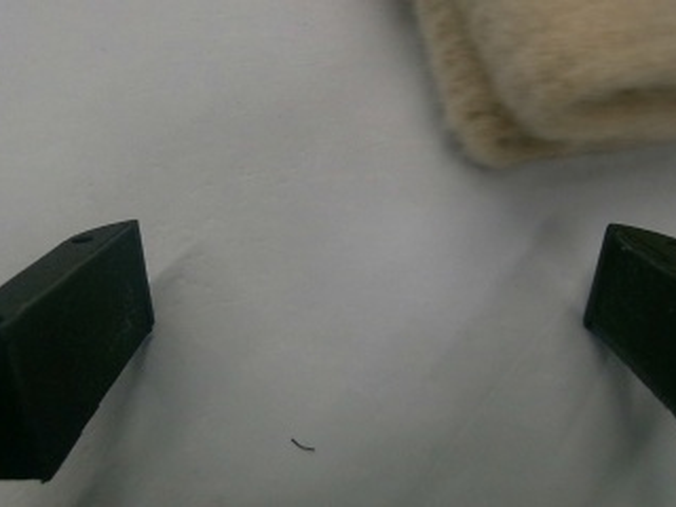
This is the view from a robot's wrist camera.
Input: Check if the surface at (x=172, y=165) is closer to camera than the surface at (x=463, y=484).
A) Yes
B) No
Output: B)
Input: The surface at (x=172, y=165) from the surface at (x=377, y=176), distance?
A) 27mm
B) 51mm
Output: B)
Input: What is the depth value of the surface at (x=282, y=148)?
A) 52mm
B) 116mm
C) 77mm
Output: B)
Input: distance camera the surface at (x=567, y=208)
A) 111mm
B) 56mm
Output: A)
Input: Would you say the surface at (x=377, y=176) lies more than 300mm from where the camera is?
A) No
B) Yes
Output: A)
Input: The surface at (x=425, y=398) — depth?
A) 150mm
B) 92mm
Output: B)
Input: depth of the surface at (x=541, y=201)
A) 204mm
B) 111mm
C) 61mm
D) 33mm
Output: B)
